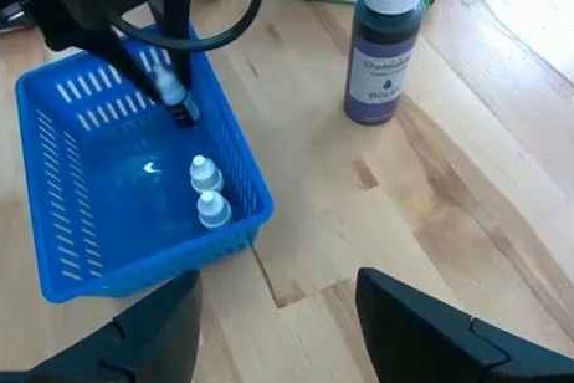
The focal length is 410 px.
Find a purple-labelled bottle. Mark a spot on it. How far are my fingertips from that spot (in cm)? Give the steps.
Where the fingertips would meet: at (289, 289), depth ≈ 10.9 cm
Purple-labelled bottle: at (379, 62), depth ≈ 21.7 cm
Forward = object depth - fingertip depth = 21.7 - 10.9 = 10.8 cm
Right of the fingertips ≈ 5.9 cm
Down from the fingertips ≈ -10.3 cm
Distance = sqrt(forward^2 + right^2 + down^2) = sqrt(10.8^2 + 5.9^2 + (-10.3)^2) = 16.0 cm
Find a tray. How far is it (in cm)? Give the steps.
Position in the image: (80, 266)
Edge pixels: (26, 186), (250, 151)
Span in the image = sqrt((250 - 26)^2 + (186 - 151)^2) = 227 px
Actual span ≈ 11.8 cm
Distance from the camera = focal length * actual span / span in the image = 410 * 11.8 / 227 = 21.3 cm
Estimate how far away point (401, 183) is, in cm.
24.4
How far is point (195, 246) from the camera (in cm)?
18.3
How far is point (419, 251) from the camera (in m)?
0.225
